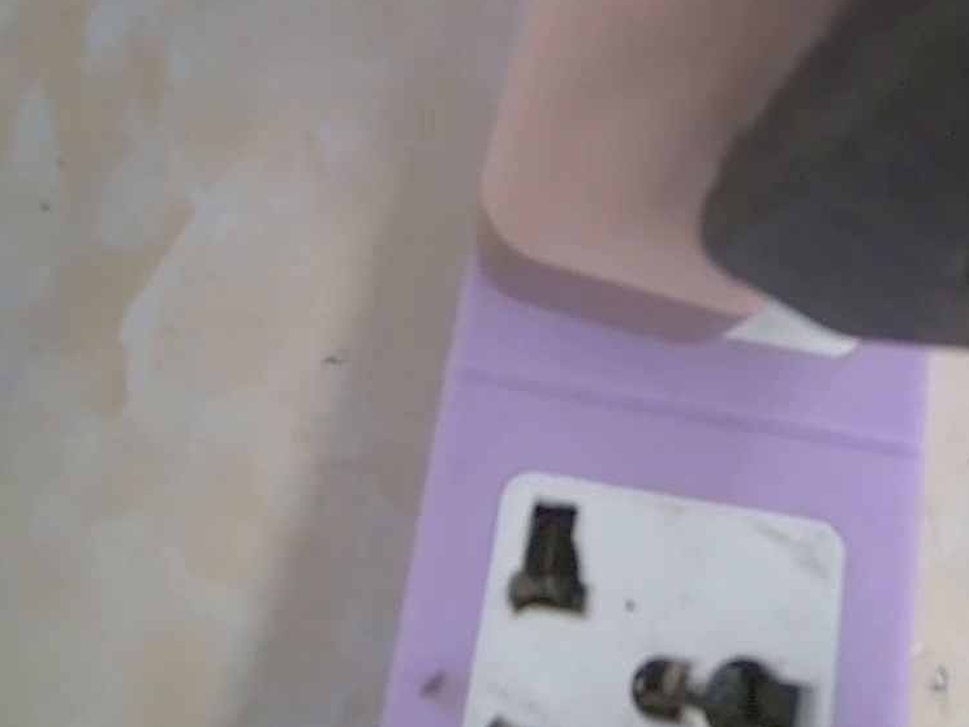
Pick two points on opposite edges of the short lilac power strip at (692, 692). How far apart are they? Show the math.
Physical size ≈ 4.2 cm
Edges: (393, 664), (906, 713)
Size in the image = √((906 - 393)² + (713 - 664)²) = 515 px
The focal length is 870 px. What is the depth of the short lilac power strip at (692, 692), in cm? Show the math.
Distance = focal length · physical size / size in the image = 870 · 4.2 / 515 = 7.1 cm
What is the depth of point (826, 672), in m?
0.071
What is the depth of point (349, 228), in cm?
11.2
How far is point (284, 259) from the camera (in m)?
0.111
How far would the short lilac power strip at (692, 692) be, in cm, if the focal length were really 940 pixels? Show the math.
Distance = focal length · physical size / size in the image = 940 · 4.2 / 515 = 7.7 cm
